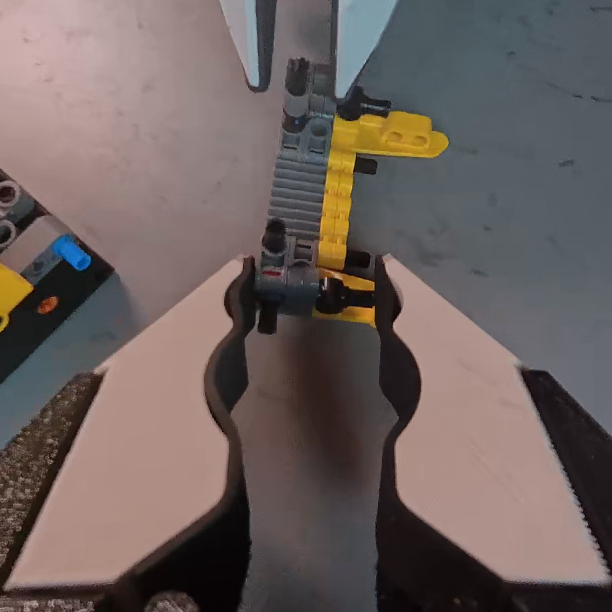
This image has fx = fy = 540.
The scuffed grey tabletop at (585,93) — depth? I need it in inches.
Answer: Maybe 7.1 in.
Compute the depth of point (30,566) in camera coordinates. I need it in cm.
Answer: Approximately 6.5 cm.
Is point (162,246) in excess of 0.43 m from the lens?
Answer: no
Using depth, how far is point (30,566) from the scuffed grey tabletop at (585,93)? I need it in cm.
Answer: Somewhere around 20.1 cm.
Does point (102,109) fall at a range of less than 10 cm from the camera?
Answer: no
